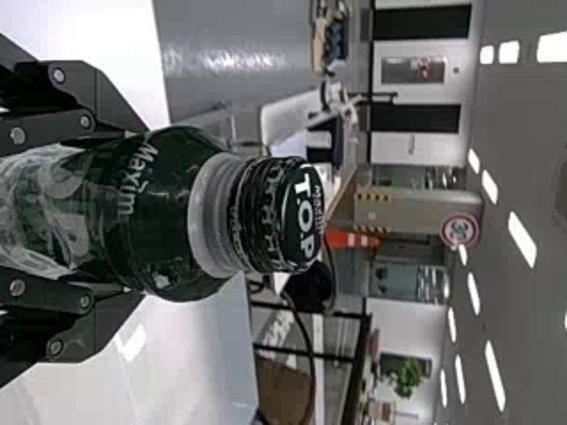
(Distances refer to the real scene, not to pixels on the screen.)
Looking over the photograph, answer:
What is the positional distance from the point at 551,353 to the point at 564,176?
1.940m

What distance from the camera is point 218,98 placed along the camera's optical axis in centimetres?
264.6

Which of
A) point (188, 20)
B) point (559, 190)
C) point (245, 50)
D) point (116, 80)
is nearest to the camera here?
point (116, 80)

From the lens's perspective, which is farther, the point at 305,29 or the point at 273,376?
the point at 305,29

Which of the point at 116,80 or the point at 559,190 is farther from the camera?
the point at 559,190

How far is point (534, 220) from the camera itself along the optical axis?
4720mm

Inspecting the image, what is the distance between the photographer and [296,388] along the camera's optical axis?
1649mm

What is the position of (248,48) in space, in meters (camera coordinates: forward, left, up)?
(2.984, 0.263, 1.272)

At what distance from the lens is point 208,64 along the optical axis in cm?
248.1

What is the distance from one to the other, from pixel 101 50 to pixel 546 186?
523.1cm

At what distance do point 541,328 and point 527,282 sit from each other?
734mm

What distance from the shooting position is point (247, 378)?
0.544m

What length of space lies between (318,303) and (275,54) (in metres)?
2.462

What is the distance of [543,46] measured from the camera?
4758 millimetres

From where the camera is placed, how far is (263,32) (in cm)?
317.2

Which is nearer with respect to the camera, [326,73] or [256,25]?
[256,25]

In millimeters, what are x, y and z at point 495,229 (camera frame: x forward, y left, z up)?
(6584, -3788, -302)

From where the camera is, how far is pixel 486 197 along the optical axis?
7.568 m

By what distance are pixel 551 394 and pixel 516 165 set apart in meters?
3.226

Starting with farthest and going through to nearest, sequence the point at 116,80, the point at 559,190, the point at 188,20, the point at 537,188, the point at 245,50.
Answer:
the point at 537,188 → the point at 559,190 → the point at 245,50 → the point at 188,20 → the point at 116,80

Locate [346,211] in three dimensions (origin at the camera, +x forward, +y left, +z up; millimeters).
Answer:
(8867, -1476, 21)

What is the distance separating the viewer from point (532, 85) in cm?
508.2

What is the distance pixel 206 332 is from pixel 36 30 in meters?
0.386
